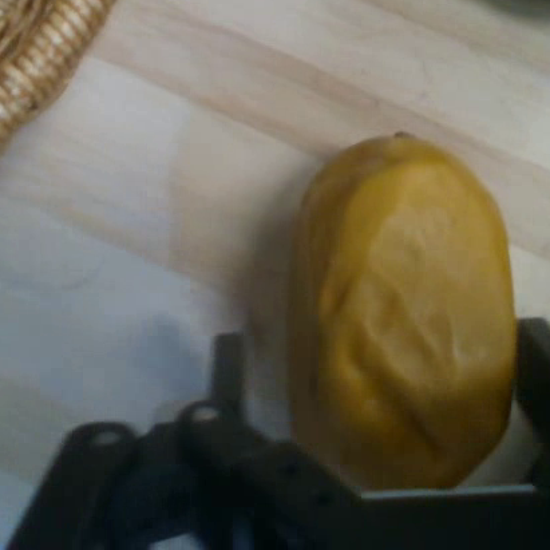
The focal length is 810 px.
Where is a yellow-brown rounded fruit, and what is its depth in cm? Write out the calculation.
Position in the image: (403, 312)
Endpoints: (289, 312), (513, 312)
Apparent span = 513 - 289 = 224 px
Actual span: about 5.3 cm
Distance from the camera = focal length * actual span / apparent span = 810 * 5.3 / 224 = 19.2 cm
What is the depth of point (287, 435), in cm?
23.4
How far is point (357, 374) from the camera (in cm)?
18.0
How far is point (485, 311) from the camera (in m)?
0.182
